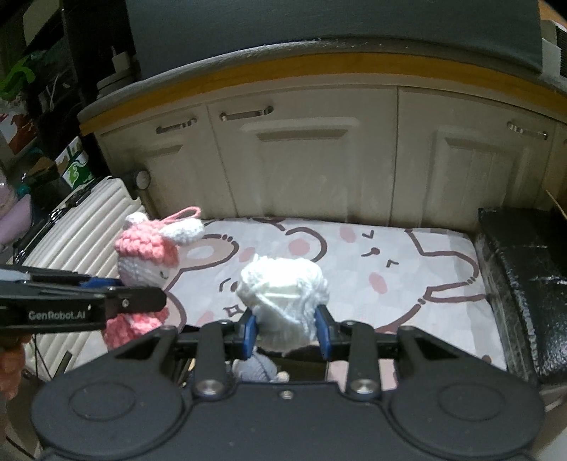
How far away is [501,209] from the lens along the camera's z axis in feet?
1.306

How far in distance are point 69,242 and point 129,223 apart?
35.6 centimetres

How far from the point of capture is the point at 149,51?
0.337 meters

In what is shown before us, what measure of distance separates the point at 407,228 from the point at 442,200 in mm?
96

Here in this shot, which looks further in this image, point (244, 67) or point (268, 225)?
point (268, 225)

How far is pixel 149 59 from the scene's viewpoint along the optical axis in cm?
34.8

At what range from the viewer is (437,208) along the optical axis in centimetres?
47.2

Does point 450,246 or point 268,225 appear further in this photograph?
point 268,225

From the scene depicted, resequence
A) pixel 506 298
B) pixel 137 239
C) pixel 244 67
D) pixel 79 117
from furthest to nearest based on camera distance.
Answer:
pixel 79 117 > pixel 244 67 > pixel 506 298 > pixel 137 239

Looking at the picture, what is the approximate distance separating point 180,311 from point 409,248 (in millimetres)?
440

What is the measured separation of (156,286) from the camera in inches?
6.79

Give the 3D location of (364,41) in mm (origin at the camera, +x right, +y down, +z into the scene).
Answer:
(106, -288, 277)

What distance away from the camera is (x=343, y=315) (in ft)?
1.271

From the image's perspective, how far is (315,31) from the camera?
0.927ft

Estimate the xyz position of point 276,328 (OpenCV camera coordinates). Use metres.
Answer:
(-0.006, 0.039, 0.120)

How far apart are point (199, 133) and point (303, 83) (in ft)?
0.783

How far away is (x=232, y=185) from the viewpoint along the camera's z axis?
56.2 centimetres

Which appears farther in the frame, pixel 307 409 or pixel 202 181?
pixel 202 181

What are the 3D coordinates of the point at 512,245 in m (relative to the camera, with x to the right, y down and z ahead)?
(0.384, -0.002, 0.333)

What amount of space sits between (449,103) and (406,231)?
0.269 metres

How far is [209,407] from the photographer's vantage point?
4.8cm

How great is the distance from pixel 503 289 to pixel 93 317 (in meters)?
0.481

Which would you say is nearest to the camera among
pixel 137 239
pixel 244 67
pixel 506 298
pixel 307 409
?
pixel 307 409
